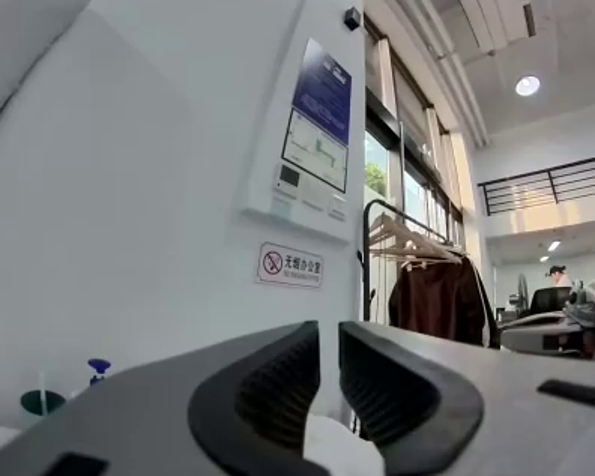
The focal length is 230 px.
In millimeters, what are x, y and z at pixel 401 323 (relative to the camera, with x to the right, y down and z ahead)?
(637, 553, 1301)

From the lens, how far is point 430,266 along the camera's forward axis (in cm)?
123.3

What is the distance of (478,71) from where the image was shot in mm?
2957

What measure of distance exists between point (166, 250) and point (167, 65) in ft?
1.564

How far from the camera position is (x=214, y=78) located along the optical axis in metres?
0.552

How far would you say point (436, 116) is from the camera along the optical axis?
350.4 cm

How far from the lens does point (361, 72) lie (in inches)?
41.38

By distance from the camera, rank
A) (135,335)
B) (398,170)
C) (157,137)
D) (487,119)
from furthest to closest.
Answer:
(487,119) → (398,170) → (157,137) → (135,335)

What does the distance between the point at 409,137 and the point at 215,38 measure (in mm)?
2187

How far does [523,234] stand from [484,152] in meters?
2.256

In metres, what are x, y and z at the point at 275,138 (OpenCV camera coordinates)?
(-0.071, -0.296, 0.643)

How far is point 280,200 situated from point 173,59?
499mm

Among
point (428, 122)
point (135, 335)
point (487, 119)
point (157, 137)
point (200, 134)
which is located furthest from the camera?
point (487, 119)

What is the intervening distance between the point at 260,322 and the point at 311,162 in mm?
515

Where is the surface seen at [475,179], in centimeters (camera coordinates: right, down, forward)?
(429.1, -134.0, 436.6)

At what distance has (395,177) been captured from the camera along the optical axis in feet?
6.122

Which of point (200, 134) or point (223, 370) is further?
point (200, 134)

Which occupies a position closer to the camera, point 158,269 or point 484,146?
point 158,269

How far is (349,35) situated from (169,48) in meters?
1.138

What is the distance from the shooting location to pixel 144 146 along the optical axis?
44.8 centimetres

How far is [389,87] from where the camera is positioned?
2.098m

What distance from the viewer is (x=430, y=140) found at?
3.283 meters

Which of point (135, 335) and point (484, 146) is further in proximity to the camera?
point (484, 146)
